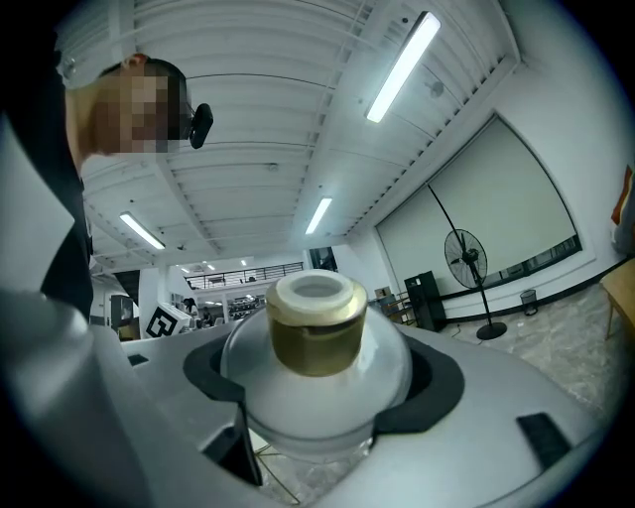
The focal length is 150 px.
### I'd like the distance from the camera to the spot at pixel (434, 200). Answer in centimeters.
238.3

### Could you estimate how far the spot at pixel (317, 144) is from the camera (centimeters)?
166.4

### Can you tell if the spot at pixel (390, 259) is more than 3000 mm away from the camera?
yes

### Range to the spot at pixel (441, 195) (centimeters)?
223.6

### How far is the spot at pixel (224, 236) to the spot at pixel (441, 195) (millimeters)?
4615

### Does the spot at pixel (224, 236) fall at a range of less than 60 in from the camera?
no

